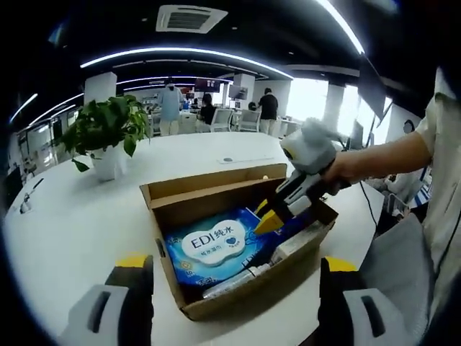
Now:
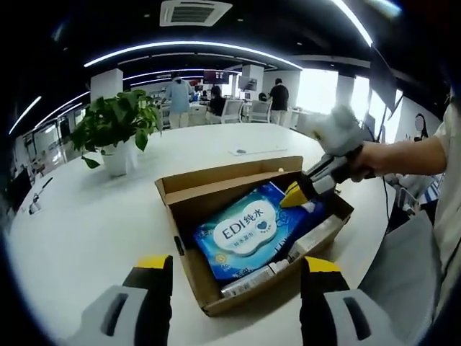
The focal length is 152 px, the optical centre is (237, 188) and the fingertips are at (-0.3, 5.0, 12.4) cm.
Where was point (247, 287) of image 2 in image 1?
[228, 290]
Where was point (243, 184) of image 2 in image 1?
[227, 190]
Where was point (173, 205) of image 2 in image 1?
[157, 209]
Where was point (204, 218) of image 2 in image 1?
[188, 223]
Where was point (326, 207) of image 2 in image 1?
[309, 214]
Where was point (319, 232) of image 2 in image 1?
[300, 238]
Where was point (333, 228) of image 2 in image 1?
[315, 234]
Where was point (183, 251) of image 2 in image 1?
[164, 253]
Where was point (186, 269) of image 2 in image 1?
[166, 271]
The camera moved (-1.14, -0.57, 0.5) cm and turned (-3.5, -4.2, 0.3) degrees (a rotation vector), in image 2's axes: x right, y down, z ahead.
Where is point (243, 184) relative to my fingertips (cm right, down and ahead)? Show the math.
Same point in image 1: (227, 190)
Lens distortion: small
Without the rotation = (227, 190) rotated by (3.5, 4.2, -0.3) degrees = (238, 181)
Parallax in x = 238 - 243 = -5 px, too small to triangulate
Depth by eye: about 26.1 cm
Right of the camera: about 0.9 cm
Down from the camera: about -0.6 cm
Offset = (right, down, depth) - fingertips = (0.9, -0.6, 26.1) - (-0.3, 5.0, 12.4) = (1.2, -5.6, 13.7) cm
Would the fingertips close on that exact spot? no
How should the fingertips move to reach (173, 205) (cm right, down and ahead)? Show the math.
Same point in image 1: (157, 209)
Lens distortion: too large to triangulate
Depth by eye: about 20.9 cm
Right of the camera: about -9.4 cm
Down from the camera: about 2.4 cm
Offset = (right, down, depth) - fingertips = (-9.4, 2.4, 20.9) - (-0.3, 5.0, 12.4) = (-9.1, -2.6, 8.5) cm
Would the fingertips close on that exact spot? no
